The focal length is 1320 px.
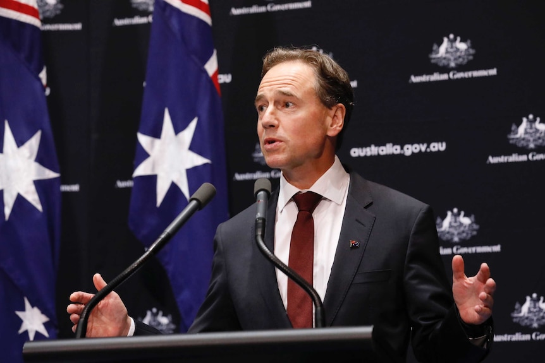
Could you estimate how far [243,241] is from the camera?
4937 mm

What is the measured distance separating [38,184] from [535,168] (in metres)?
2.84

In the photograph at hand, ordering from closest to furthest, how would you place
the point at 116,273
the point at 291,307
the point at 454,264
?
the point at 454,264 < the point at 291,307 < the point at 116,273

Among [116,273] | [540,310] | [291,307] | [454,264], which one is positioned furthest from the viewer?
[116,273]

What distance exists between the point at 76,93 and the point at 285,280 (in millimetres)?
4449

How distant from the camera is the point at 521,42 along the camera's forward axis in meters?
7.45

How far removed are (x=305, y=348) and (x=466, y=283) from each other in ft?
3.73

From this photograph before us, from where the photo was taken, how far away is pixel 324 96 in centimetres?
519

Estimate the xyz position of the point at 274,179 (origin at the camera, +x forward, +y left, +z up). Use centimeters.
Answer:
(806, -1, 1)

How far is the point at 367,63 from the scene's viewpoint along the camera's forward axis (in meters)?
7.91

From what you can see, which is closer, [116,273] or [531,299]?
[531,299]

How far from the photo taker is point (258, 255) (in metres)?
4.77

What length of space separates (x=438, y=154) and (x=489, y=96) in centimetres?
44

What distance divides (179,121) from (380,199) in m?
2.90

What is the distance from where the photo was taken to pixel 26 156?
768 cm

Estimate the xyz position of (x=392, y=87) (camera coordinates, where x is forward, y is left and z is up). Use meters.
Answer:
(7.78, -0.71, 0.56)

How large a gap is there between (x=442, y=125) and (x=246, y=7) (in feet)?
5.18

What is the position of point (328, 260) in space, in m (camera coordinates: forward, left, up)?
(4.64, -0.20, -0.28)

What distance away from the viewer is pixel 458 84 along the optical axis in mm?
7578

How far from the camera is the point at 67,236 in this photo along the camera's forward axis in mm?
8594

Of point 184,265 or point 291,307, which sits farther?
point 184,265

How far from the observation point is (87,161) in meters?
8.63

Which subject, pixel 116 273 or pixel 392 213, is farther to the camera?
pixel 116 273
